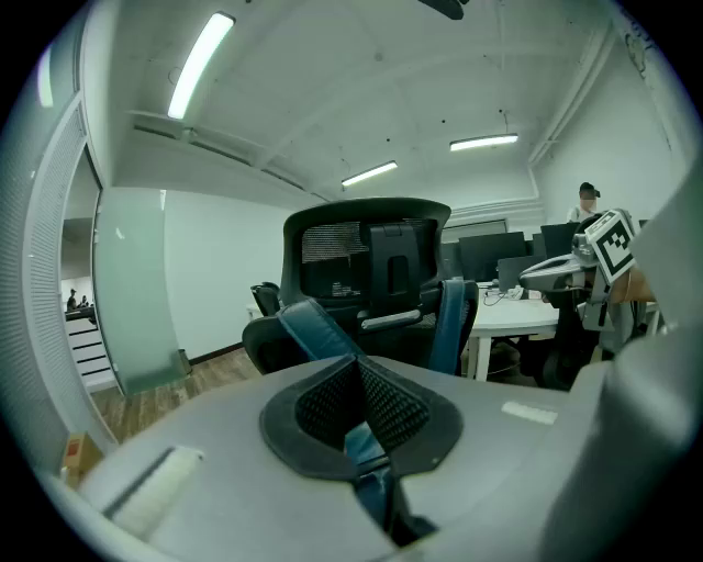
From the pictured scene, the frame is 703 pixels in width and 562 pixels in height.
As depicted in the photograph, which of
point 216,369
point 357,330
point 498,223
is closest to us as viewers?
point 357,330

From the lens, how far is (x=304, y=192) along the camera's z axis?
3.55 metres

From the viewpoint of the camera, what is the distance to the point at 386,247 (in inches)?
7.55

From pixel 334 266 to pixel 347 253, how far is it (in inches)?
1.18

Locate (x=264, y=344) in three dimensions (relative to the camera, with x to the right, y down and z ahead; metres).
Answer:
(-0.148, 0.110, 0.248)

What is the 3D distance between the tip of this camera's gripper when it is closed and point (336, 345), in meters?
0.12

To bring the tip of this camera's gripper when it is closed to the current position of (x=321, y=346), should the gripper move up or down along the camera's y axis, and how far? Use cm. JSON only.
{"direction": "down", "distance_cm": 4.0}

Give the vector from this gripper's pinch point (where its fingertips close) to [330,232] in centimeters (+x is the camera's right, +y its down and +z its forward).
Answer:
(-4.0, -11.9, 11.7)

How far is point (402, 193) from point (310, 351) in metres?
4.16

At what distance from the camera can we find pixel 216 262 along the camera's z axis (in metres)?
2.03

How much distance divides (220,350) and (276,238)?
2102mm

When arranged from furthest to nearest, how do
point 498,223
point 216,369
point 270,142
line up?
point 498,223 → point 270,142 → point 216,369

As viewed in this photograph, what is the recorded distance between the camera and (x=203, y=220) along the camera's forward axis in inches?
71.89

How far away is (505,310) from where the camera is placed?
68.2 cm

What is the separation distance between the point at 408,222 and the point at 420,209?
0.99 inches

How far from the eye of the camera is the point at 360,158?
2862 millimetres

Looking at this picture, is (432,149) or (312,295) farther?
(432,149)

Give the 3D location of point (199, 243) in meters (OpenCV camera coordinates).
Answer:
(-2.140, -0.494, 1.799)

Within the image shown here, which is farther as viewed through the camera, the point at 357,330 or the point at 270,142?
the point at 270,142

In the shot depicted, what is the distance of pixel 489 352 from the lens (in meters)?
0.61

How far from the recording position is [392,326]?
0.772ft

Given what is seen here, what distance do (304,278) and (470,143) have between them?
10.218 feet

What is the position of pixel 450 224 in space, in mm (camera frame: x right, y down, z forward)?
(2145, -1188, 3237)

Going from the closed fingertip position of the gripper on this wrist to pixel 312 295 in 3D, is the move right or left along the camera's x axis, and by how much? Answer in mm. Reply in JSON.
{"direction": "left", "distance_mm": 75}

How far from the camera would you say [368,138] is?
7.713ft

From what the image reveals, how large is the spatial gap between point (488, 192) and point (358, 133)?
9.269ft

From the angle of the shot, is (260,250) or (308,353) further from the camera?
(260,250)
